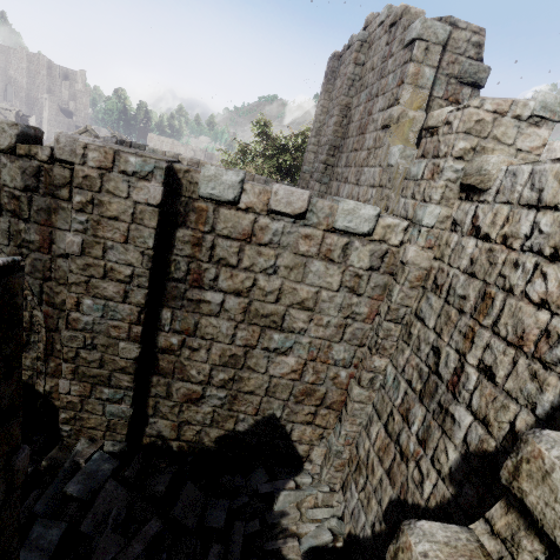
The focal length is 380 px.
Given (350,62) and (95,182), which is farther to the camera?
(350,62)

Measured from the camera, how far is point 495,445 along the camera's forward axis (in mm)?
4065

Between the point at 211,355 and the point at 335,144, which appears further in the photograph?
the point at 335,144

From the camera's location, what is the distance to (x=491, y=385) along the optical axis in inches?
172

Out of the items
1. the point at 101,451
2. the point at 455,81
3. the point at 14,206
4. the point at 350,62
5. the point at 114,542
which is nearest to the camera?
the point at 114,542

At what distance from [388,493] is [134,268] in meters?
5.32

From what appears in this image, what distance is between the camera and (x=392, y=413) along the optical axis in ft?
20.5

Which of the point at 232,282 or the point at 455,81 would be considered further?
the point at 455,81

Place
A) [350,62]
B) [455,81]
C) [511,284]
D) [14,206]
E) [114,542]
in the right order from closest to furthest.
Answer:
[511,284] → [114,542] → [14,206] → [455,81] → [350,62]

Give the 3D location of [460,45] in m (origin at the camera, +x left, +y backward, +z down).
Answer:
(-4.19, -9.86, -5.46)

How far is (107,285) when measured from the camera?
592 cm

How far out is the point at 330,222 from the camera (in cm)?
637

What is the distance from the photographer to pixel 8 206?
5.78 m

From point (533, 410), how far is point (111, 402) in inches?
247

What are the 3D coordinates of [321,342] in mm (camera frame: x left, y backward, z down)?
(-754, -6959, 1182)

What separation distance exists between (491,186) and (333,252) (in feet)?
7.62

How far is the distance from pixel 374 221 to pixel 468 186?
1356mm

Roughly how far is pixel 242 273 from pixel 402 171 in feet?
13.9

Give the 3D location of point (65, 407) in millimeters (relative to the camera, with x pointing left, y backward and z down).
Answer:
(3969, -6447, 2359)

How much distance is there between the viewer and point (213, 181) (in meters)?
5.95

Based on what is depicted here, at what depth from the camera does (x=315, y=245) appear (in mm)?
6442

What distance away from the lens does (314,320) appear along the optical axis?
6.82 meters

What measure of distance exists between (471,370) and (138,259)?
4926mm
